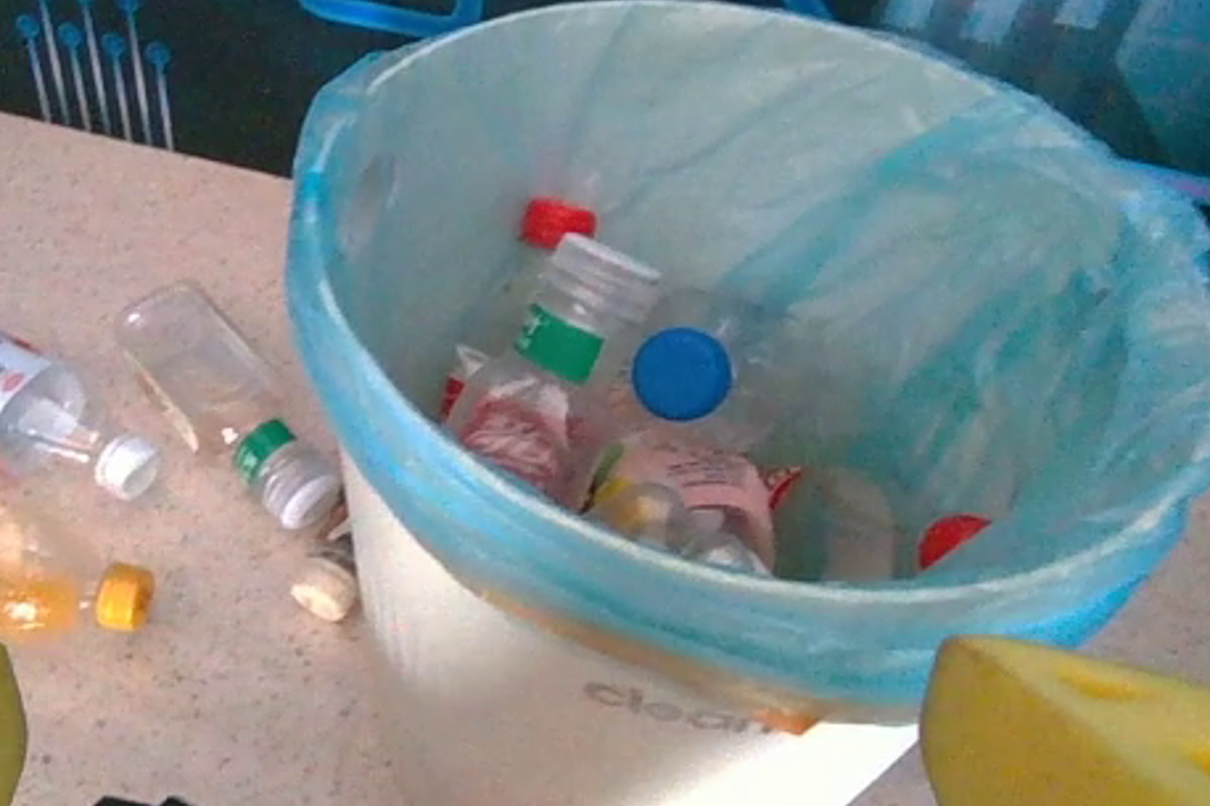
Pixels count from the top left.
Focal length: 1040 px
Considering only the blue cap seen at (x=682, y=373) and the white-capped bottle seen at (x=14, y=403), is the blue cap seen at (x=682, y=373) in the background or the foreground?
The foreground.
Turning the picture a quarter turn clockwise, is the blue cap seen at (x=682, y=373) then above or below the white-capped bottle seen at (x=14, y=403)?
Below.
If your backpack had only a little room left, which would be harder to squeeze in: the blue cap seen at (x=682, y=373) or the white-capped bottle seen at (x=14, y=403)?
The white-capped bottle.
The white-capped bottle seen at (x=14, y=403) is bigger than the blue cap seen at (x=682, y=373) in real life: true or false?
True.
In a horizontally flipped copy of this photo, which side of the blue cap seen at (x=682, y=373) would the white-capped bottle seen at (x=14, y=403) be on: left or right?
Right.
